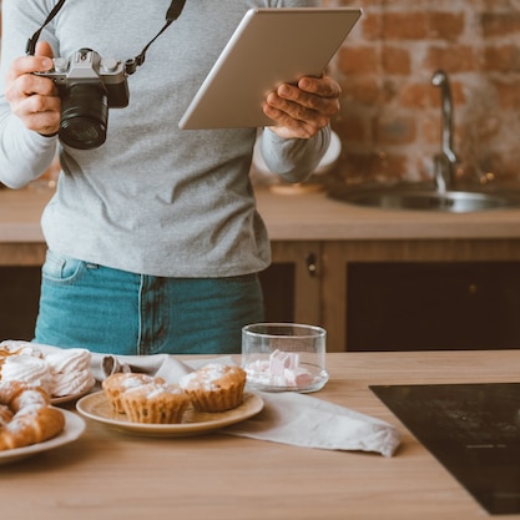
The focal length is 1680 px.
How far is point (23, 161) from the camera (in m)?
2.313
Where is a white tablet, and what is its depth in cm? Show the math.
Position in the image: (266, 62)
Opposite edges: (180, 127), (356, 8)
Size in the image = √((356 − 180)² + (127 − 8)²) = 212 px
True size ≈ 26.3 cm
Distance from the camera = focal length × true size ÷ size in the image = 1680 × 26.3 ÷ 212 = 208.4 cm
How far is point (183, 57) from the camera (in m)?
2.395
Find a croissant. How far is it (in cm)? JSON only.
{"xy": [18, 417], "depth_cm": 176.8}
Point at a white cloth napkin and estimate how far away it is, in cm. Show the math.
Position in the image: (276, 409)
Opposite edges: (94, 354), (395, 447)
Size in the image = √((395 − 94)² + (447 − 354)²) = 315 px
True size ≈ 34.8 cm
Distance from the camera = focal length × true size ÷ size in the image = 1680 × 34.8 ÷ 315 = 185.6 cm
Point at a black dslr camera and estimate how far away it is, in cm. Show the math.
Position in the image: (87, 95)
Opposite edges: (82, 149), (92, 50)
Size in the image = √((92 − 82)² + (149 − 50)²) = 100 px
True size ≈ 12.0 cm
Distance from the camera = focal length × true size ÷ size in the image = 1680 × 12.0 ÷ 100 = 201.6 cm
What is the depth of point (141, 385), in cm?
184.4
